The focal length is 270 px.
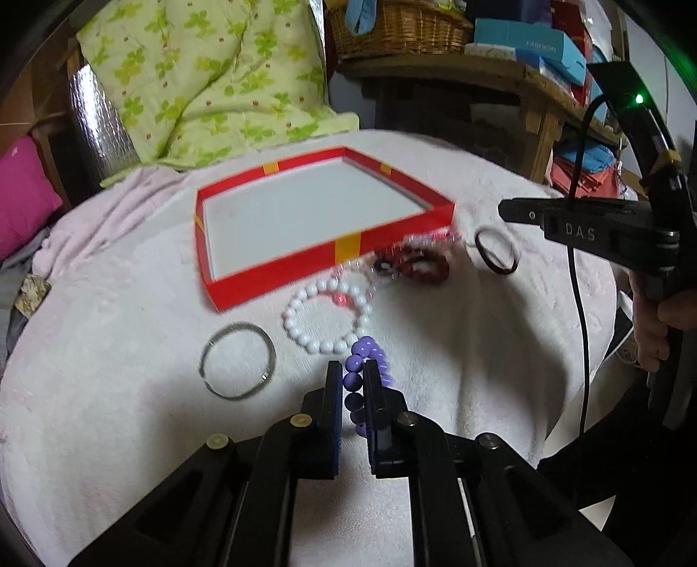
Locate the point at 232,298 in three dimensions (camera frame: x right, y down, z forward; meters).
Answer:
(-0.096, -0.001, 0.208)

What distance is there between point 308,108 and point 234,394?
0.93 meters

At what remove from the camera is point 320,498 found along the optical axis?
0.405 ft

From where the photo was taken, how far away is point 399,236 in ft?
0.83

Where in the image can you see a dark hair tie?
(497, 252)

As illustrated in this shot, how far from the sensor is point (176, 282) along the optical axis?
25.2 cm

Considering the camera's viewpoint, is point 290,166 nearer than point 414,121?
Yes

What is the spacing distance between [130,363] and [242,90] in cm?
89.5

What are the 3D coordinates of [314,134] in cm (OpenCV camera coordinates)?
(-9.3, -45.1, 62.9)

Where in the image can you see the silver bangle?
(238, 360)

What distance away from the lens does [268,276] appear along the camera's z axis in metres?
0.21

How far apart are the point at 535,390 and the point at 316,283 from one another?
0.20 meters

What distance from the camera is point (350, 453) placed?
0.14 m

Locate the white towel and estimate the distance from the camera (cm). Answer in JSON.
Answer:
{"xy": [458, 371], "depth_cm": 17.1}

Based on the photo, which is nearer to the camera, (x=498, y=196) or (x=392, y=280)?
(x=392, y=280)

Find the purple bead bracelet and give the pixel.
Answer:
(351,381)

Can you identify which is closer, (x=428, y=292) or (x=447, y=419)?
(x=447, y=419)

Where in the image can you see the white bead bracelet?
[327, 316]

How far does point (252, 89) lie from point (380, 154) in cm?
58.1

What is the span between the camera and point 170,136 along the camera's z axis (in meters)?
0.62

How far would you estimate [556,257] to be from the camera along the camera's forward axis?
0.25m

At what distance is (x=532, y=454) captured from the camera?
0.13 m
